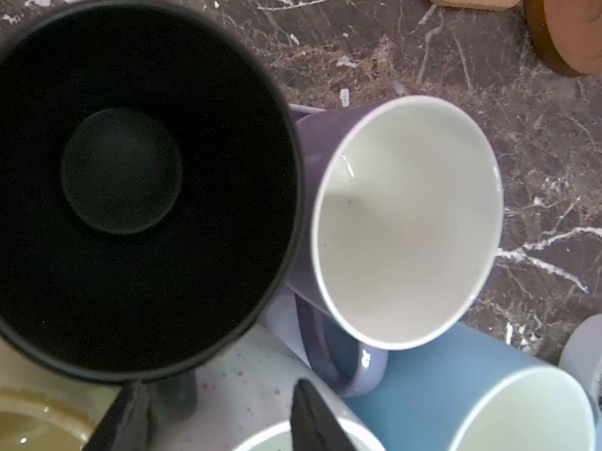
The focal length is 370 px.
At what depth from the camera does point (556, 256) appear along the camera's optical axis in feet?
1.16

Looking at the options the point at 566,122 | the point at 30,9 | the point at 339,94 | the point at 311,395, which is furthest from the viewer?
the point at 566,122

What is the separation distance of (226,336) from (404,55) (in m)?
0.21

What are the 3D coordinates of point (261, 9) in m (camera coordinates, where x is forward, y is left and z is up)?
(0.196, 0.022, 0.111)

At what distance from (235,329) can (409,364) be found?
0.323 feet

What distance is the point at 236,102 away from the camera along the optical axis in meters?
0.11

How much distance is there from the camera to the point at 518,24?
0.961 ft

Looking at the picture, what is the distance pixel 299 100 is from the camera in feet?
0.71

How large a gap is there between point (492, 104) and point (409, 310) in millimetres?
186

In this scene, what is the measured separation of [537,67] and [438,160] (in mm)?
194

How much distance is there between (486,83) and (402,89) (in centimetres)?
7.1

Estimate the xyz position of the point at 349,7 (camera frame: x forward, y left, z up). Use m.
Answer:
(0.223, -0.027, 0.121)

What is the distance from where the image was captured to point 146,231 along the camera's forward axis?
174 mm

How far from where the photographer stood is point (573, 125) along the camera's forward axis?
1.110ft

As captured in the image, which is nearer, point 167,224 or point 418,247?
point 167,224

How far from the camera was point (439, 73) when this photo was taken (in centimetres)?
26.5

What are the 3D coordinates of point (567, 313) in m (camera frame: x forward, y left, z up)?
(0.373, -0.210, -0.064)

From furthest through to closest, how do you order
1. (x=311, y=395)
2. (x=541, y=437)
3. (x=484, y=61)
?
(x=484, y=61) > (x=541, y=437) > (x=311, y=395)

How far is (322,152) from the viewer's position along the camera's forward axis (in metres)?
0.13

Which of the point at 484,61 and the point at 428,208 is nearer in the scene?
the point at 428,208

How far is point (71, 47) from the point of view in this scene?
8.4 cm

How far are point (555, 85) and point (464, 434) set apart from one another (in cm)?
26.9

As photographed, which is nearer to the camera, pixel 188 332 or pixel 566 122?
pixel 188 332
